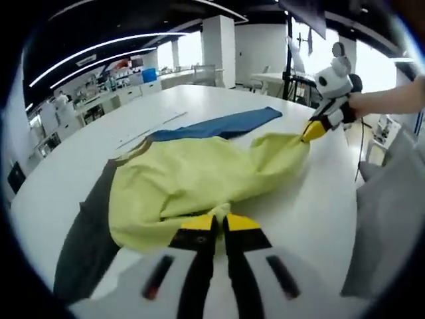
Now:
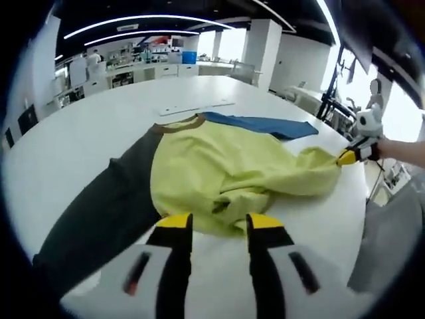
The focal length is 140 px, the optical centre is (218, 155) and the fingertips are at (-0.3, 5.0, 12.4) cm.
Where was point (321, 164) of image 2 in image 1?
[281, 149]
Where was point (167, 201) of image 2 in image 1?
[120, 233]
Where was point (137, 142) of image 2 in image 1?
[97, 182]
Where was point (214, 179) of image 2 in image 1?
[157, 202]
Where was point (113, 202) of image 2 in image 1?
[86, 240]
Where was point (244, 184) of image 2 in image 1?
[188, 199]
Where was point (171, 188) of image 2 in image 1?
[121, 220]
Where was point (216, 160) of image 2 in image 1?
[157, 182]
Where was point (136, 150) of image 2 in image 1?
[96, 190]
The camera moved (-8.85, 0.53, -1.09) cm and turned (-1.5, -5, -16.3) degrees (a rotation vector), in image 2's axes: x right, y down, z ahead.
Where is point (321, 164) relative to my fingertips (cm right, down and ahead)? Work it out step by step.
Match in image 1: (281, 149)
Lens distortion: too large to triangulate
Estimated depth ≈ 23.0 cm
Right of the camera ≈ 21.3 cm
Down from the camera ≈ 1.9 cm
Offset = (right, down, depth) - fingertips = (21.3, 1.9, 23.0) - (-0.3, 5.0, 12.4) = (21.6, -3.1, 10.6) cm
Between the fingers? no
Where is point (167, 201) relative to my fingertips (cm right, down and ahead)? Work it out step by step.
Match in image 1: (120, 233)
Lens distortion: too large to triangulate
Estimated depth ≈ 16.7 cm
Right of the camera ≈ -6.6 cm
Down from the camera ≈ 6.0 cm
Offset = (right, down, depth) - fingertips = (-6.6, 6.0, 16.7) - (-0.3, 5.0, 12.4) = (-6.3, 1.0, 4.3) cm
Between the fingers? no
